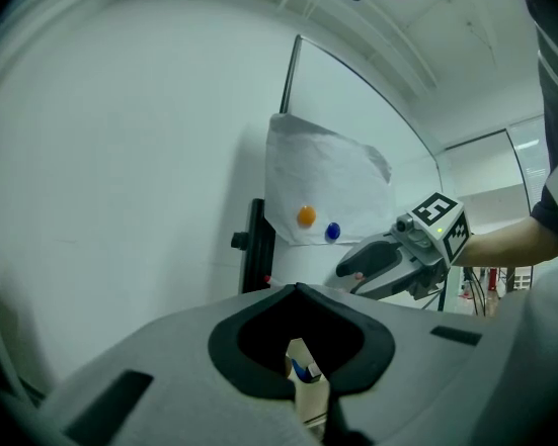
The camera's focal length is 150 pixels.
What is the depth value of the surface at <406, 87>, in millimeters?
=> 1336 mm.
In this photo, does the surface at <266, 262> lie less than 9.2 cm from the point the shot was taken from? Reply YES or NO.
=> NO.
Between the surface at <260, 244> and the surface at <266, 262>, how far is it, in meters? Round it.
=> 0.03 m.
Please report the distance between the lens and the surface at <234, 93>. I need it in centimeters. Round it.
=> 53 cm.
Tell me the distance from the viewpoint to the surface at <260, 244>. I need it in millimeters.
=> 202 mm.
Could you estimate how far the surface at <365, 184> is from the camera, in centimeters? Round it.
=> 29 cm.
